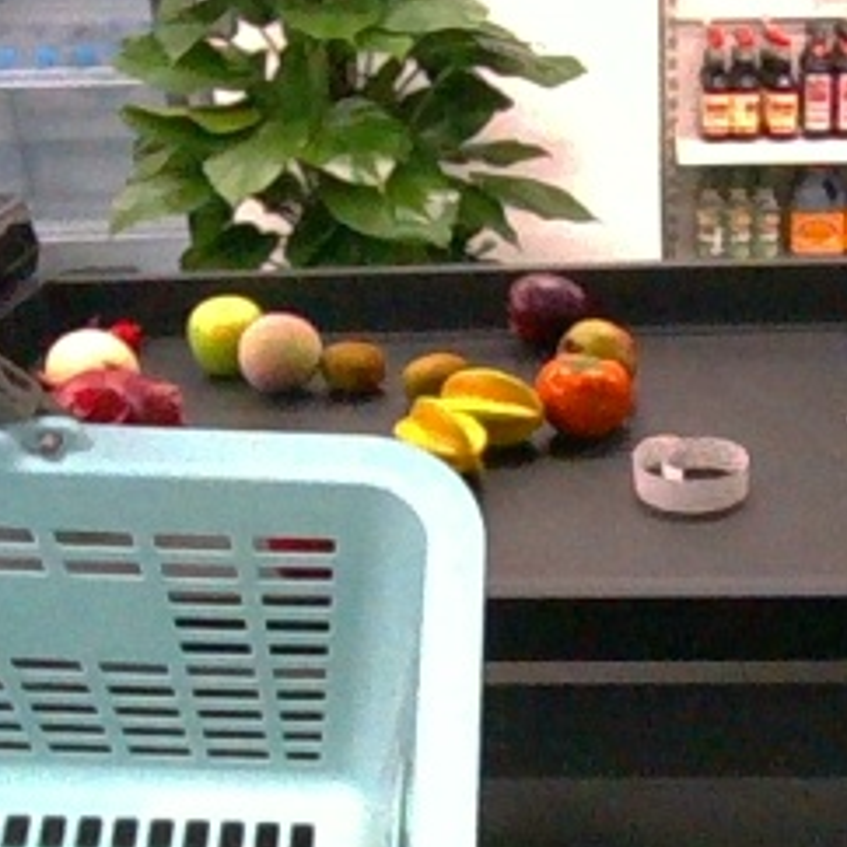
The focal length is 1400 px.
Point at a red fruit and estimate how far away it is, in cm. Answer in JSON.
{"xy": [586, 397], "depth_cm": 120.6}
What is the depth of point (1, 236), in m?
1.47
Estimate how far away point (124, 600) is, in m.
0.45
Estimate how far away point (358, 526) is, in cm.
42.6
